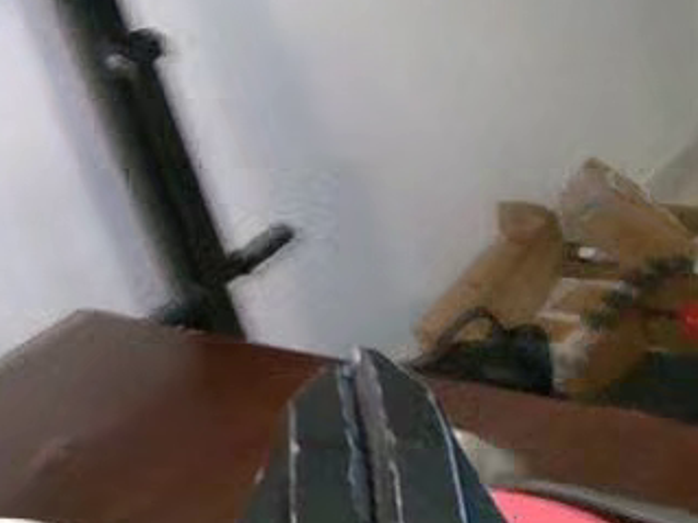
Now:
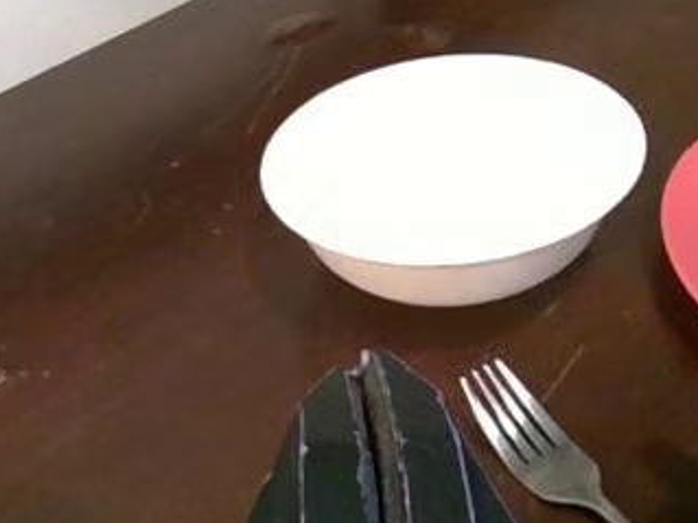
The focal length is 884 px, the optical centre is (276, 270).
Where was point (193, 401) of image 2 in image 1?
out of view
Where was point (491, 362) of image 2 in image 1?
out of view
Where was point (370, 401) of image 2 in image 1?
on the gripper
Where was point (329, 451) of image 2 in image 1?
on the gripper
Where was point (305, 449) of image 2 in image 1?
on the gripper
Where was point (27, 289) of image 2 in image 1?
out of view
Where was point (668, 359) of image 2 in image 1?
out of view
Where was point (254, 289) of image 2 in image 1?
out of view
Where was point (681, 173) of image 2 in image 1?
out of view
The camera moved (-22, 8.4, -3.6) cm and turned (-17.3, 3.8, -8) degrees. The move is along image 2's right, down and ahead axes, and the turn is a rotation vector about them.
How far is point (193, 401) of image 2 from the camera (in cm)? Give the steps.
Match in image 1: out of view, so can't triangulate
Estimated depth ~ 35.2 cm
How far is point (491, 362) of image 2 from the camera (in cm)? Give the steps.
Match in image 1: out of view, so can't triangulate
Estimated depth ~ 33.7 cm
